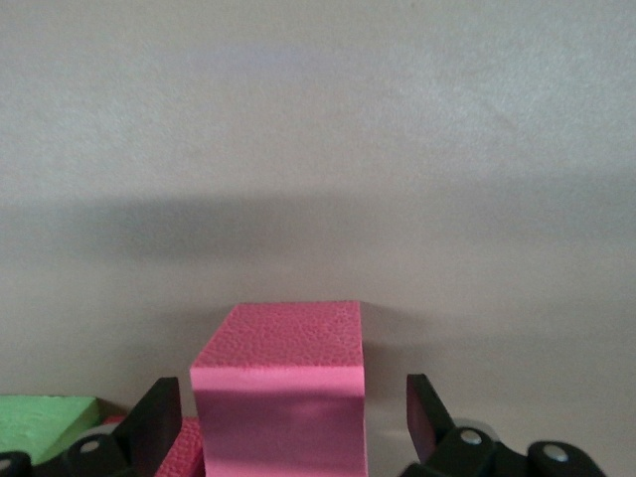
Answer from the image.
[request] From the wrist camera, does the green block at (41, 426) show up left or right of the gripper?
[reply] To grasp the green block at (41, 426), the jaws have to slide left.
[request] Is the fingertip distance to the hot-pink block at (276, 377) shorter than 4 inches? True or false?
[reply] true
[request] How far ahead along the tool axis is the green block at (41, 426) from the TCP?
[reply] The approach depth from the fingertips to the green block at (41, 426) is about 1.9 centimeters.
